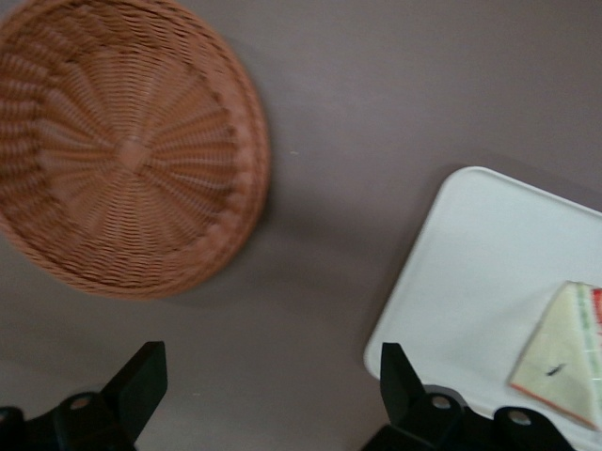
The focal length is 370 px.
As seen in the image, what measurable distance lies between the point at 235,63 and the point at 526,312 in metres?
0.403

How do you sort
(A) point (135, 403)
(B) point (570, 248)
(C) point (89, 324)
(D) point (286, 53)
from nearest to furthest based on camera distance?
(A) point (135, 403)
(D) point (286, 53)
(B) point (570, 248)
(C) point (89, 324)

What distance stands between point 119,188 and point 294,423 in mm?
357

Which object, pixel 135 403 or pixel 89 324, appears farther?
pixel 89 324

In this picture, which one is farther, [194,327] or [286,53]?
[194,327]

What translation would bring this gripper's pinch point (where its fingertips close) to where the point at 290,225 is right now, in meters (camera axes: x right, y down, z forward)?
(-0.003, -0.057, 0.242)

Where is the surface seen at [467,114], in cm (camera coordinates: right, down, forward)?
(16.6, -11.8, 36.7)

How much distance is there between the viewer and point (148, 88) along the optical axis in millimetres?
371

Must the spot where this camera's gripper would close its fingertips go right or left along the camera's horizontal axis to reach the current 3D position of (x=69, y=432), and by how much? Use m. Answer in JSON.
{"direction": "left", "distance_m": 0.047}

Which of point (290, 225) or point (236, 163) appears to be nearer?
point (236, 163)

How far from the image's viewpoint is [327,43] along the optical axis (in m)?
0.360

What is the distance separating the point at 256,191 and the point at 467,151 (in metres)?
0.221

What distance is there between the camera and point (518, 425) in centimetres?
9.2

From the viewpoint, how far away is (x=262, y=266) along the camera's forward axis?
419 millimetres

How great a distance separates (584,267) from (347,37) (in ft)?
1.149

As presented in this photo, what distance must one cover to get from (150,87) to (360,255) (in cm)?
28.3

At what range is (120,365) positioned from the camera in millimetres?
464

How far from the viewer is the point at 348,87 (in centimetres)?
36.8

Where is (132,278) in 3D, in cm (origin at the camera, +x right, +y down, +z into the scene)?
(-18.5, 5.2, 39.1)

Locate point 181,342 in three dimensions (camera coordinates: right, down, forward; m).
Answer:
(-0.152, 0.139, 0.450)

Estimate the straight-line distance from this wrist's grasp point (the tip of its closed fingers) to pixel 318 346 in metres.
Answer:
0.291

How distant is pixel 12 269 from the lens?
1.446ft

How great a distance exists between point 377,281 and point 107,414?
0.343 m

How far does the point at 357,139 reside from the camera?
37.9 cm

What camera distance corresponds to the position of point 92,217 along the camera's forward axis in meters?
0.404

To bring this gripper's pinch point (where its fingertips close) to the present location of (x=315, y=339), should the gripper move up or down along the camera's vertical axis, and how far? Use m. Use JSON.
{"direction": "down", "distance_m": 0.079}

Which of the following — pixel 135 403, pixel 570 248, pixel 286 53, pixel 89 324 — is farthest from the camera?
pixel 89 324
